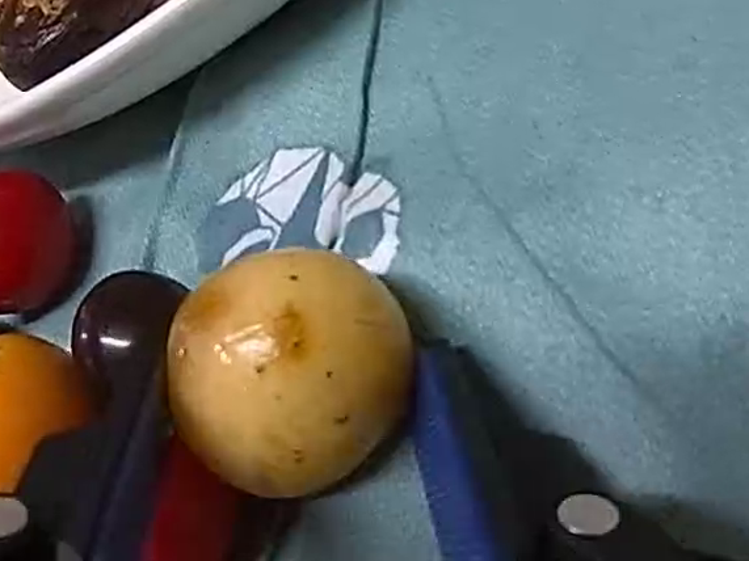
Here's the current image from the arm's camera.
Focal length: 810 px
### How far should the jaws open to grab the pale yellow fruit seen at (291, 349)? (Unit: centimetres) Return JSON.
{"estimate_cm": 3.4}

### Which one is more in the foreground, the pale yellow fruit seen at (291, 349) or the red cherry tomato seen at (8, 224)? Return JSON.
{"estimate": "pale yellow fruit"}

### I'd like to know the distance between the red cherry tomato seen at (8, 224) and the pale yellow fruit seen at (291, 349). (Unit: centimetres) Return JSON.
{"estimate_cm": 9.1}

